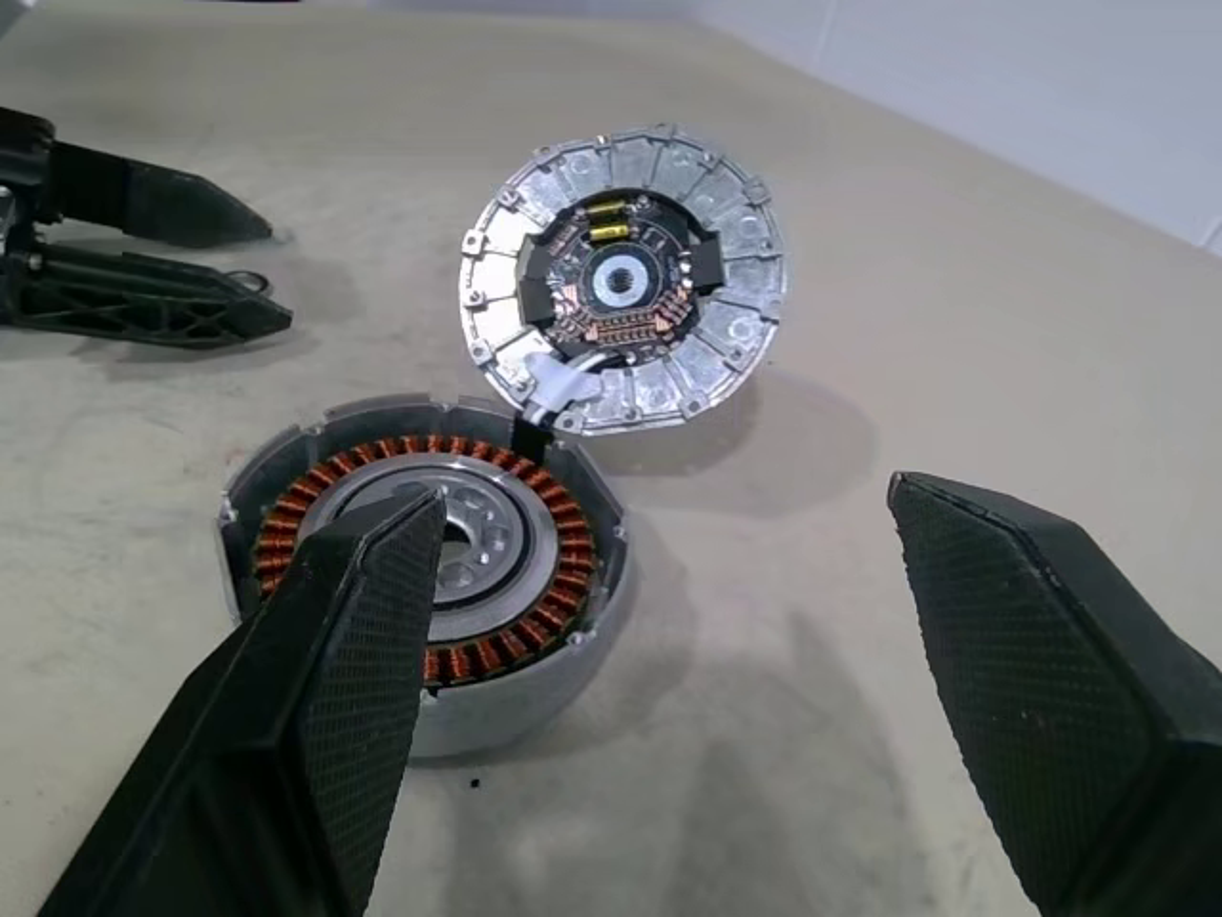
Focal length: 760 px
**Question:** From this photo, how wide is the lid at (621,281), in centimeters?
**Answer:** 9.1 cm.

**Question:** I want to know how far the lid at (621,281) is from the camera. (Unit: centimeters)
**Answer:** 21.5 cm.

